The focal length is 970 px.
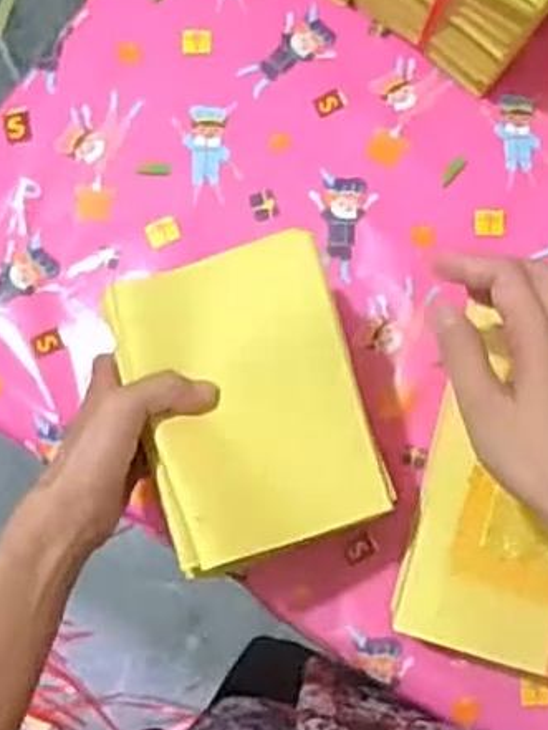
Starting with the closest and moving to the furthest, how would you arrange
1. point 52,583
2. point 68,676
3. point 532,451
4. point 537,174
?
point 532,451 → point 52,583 → point 537,174 → point 68,676

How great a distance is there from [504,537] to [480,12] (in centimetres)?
32.6

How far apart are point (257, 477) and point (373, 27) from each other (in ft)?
1.20

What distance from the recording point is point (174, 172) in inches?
27.05

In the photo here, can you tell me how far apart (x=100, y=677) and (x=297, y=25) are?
95.2 cm

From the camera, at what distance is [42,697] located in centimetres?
133.2

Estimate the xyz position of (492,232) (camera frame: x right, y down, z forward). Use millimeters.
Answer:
(152, -92, 666)

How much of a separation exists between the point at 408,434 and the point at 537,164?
0.708 feet

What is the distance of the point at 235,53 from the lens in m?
0.70

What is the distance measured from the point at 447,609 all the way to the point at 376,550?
0.09m

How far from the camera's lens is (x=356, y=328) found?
0.66 m

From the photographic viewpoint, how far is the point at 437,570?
557mm

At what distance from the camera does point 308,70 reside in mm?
701

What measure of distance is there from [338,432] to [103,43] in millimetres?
356

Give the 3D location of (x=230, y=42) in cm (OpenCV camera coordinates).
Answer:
(-3.0, -23.4, 70.6)

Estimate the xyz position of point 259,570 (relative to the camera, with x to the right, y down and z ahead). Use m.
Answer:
(-0.009, 0.131, 0.627)

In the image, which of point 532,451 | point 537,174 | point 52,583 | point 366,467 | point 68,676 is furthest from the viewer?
point 68,676

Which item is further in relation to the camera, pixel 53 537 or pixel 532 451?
pixel 53 537

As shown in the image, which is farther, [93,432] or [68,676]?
[68,676]

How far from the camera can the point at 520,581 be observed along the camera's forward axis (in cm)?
54.8

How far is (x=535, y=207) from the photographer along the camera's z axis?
671 mm

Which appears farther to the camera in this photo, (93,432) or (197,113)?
(197,113)

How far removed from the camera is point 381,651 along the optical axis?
616 mm
